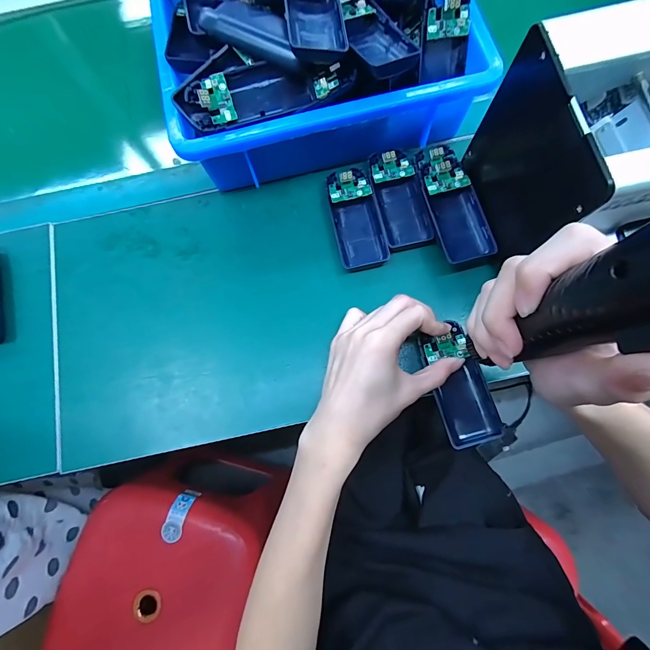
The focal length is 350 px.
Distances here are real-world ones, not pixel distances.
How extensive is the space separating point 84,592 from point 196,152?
64.6cm

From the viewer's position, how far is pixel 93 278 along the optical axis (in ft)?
1.13

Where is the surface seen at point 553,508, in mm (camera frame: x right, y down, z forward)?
(620, 499, 941)

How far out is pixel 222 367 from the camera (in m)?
0.32

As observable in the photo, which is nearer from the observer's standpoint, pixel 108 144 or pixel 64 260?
pixel 64 260

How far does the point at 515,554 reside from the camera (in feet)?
1.14

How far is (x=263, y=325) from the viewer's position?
33.2 cm

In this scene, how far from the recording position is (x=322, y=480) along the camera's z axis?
26.1 cm

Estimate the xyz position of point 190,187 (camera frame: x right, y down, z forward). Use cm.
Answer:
(-14.4, -14.7, 37.1)

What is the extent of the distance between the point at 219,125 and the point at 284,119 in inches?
2.15

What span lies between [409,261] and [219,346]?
202 millimetres

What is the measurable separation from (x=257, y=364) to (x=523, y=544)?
1.084 ft

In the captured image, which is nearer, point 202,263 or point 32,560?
point 202,263

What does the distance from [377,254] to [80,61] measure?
1.11 metres

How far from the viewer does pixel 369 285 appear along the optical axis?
1.122 feet

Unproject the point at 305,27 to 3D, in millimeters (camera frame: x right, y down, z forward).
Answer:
(-16, -240, 279)

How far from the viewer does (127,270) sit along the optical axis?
34.7cm

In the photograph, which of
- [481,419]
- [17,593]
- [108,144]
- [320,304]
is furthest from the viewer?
[108,144]

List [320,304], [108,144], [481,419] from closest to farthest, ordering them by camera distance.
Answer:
1. [481,419]
2. [320,304]
3. [108,144]

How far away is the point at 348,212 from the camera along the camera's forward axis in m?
0.35

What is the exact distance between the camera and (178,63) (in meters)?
0.31

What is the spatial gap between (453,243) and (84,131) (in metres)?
1.17

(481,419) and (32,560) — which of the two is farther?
(32,560)
